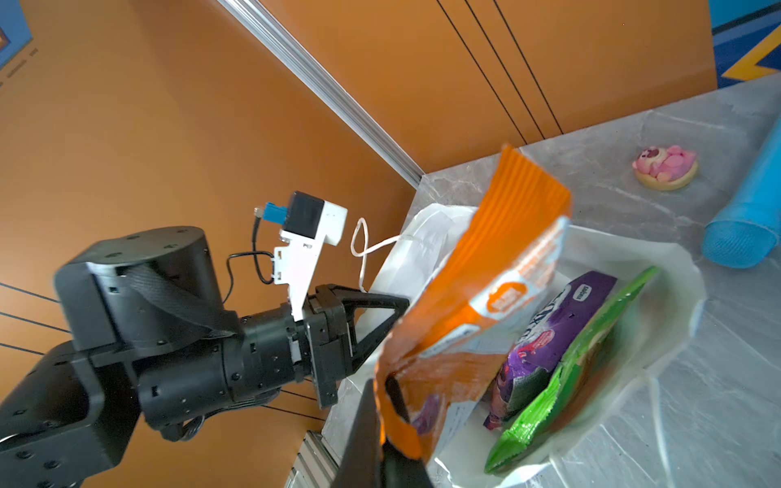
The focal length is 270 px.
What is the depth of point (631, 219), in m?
0.387
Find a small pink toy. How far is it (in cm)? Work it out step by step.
Pixel: (665, 168)
Edge pixels: (664, 149), (666, 190)
Size in the image = sqrt((666 - 664)**2 + (190 - 149)**2) = 41 px
Actual size ~ 5.2 cm
Distance = focal length * actual size / size in the image = 270 * 5.2 / 41 = 34.2 cm
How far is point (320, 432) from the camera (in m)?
0.679
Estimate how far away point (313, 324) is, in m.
0.187
